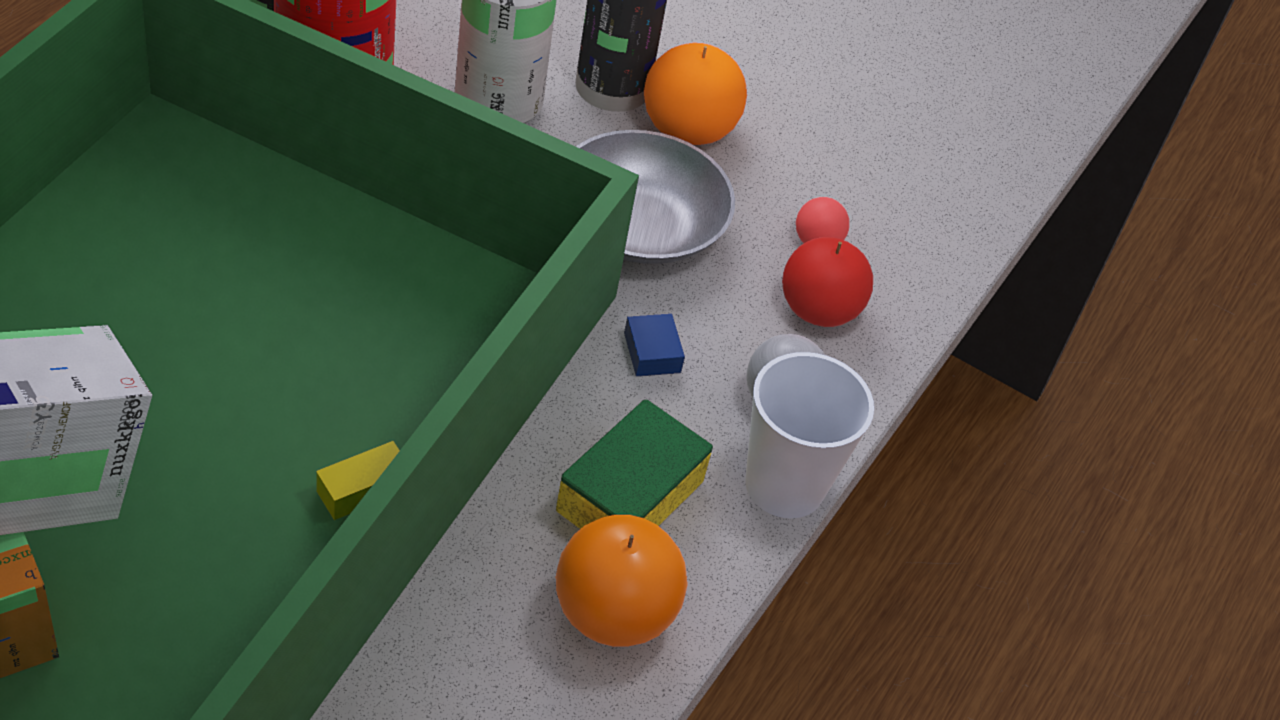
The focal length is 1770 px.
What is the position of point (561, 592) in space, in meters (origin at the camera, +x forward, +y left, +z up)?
(1.045, 0.046, -0.137)

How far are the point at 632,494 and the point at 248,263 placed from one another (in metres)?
0.332

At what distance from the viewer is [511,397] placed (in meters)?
1.116

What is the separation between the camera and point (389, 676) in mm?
1039

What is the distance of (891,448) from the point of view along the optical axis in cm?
216.6

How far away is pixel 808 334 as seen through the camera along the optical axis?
1263 mm

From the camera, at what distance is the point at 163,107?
1.318 meters

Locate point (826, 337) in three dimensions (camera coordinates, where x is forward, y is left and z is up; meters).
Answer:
(1.264, -0.133, 0.016)

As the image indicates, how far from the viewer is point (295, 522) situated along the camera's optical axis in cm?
109.6

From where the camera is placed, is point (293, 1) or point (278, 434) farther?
point (293, 1)

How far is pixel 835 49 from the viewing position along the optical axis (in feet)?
4.847

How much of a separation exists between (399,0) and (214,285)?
1.134ft

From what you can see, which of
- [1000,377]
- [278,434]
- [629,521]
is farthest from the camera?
[1000,377]

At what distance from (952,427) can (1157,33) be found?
0.748 meters

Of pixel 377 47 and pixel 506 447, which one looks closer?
pixel 506 447

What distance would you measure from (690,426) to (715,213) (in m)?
0.191

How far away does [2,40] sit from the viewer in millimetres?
2417

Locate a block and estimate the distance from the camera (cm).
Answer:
[352,479], 109.7 cm
